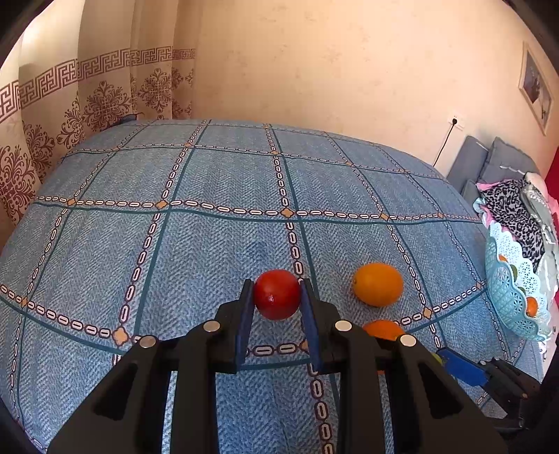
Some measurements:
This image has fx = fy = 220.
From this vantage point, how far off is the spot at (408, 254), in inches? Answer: 8.2 in.
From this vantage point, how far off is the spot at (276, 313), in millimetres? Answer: 111 mm.
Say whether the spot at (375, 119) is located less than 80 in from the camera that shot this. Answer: Yep.
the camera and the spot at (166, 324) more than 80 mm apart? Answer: Yep.
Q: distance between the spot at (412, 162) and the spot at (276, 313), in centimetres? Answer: 48.0 cm.
